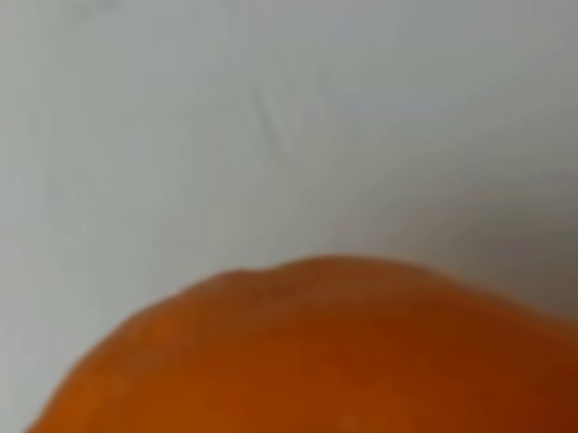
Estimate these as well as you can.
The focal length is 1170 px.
* **sensor-to-point at (x=293, y=418) distance:** 86 mm.
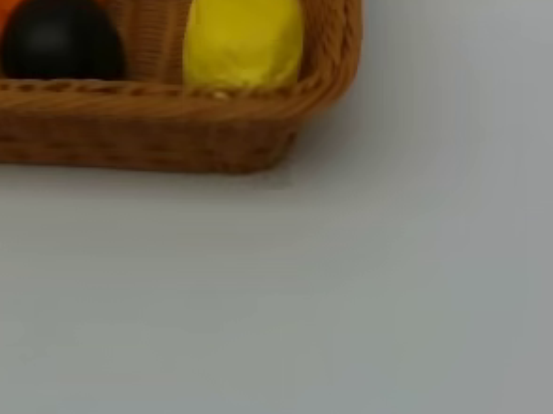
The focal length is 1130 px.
* **sensor-to-point at (x=162, y=192) distance:** 547 mm.
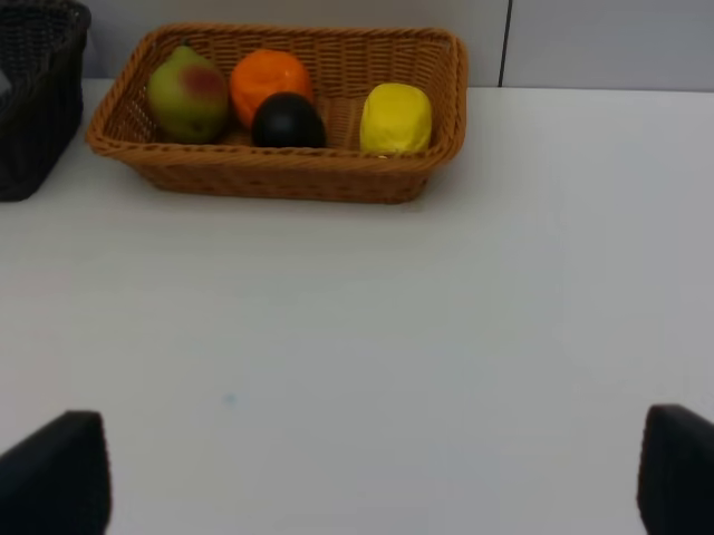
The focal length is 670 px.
* **sensor-to-point at (x=223, y=512) distance:** 383 mm.
